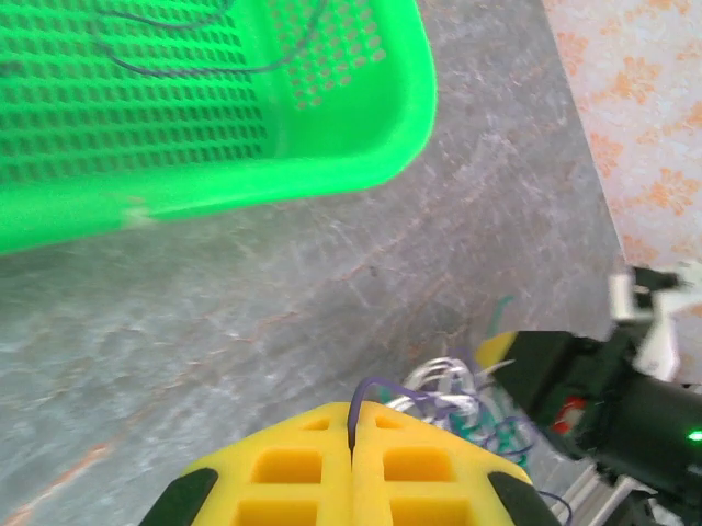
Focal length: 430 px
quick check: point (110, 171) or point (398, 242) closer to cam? point (110, 171)
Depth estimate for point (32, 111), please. 19.2 centimeters
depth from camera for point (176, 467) 20.5 centimeters
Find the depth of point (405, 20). 20.5 centimeters
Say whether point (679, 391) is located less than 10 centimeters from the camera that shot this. no
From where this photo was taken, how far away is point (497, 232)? 37.1 centimeters
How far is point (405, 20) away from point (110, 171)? 15.9 centimeters
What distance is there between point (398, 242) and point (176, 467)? 19.3 centimeters
